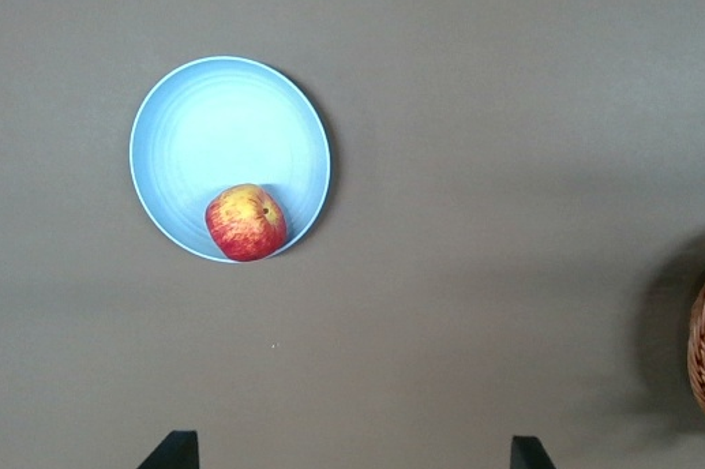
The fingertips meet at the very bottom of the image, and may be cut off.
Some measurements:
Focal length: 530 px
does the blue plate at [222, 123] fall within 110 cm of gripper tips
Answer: Yes
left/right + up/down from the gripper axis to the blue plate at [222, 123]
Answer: 6.1 in to the left, 6.8 in up
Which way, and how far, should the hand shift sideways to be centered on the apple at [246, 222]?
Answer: 4.7 in to the left
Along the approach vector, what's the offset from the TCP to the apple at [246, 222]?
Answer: About 12.8 in
